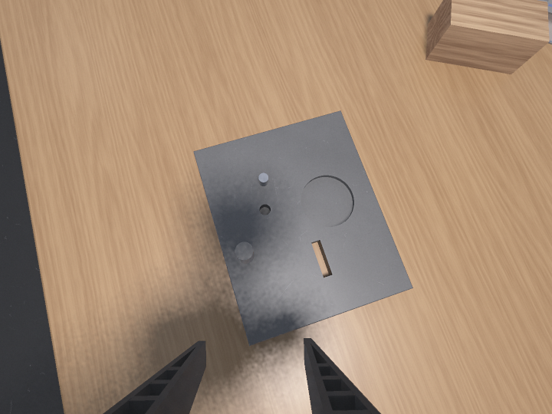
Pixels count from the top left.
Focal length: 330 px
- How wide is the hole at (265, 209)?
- About 0.3 inches
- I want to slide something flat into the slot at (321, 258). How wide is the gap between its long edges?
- About 0.2 inches
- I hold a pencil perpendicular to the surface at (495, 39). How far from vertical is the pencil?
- About 90 degrees
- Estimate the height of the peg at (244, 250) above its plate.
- About 1.0 inches
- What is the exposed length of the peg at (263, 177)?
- About 0.3 inches
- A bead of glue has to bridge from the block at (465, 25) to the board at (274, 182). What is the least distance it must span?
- About 3.3 inches
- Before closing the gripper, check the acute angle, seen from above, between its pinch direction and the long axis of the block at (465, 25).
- About 11 degrees
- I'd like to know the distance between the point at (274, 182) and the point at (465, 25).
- About 6.3 inches
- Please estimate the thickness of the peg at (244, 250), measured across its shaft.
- About 0.4 inches
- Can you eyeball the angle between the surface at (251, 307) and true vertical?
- About 90 degrees
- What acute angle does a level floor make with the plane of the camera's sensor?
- About 14 degrees
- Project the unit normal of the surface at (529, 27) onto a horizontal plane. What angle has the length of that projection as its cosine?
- About 90 degrees
